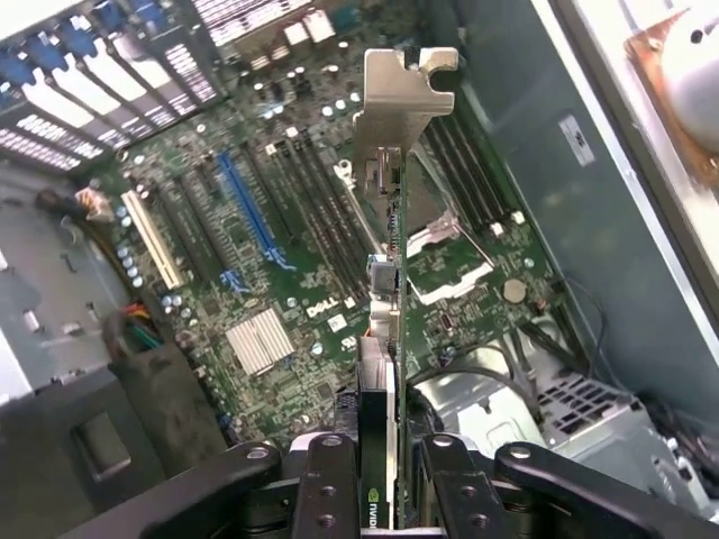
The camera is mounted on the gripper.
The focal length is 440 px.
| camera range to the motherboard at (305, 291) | 0.372 m |
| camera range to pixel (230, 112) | 0.372 m |
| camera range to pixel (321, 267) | 0.372 m |
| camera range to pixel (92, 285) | 0.323 m |
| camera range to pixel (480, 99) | 0.366 m |
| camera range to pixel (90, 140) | 0.333 m |
